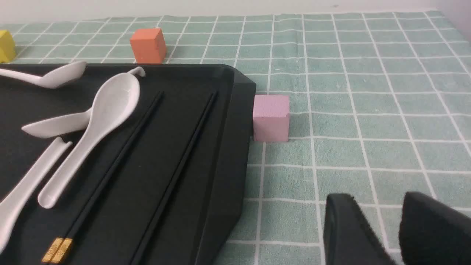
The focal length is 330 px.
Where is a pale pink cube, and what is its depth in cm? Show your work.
Position in the image: (271, 117)
Edge pixels: (271, 94), (271, 141)
Span in the image = 141 - 94 = 47 px
True span ≈ 4.7 cm
Depth = focal length * true span / span in the image = 330 * 4.7 / 47 = 33.0 cm
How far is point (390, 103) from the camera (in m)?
0.362
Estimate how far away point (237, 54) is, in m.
0.464
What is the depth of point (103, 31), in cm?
54.7
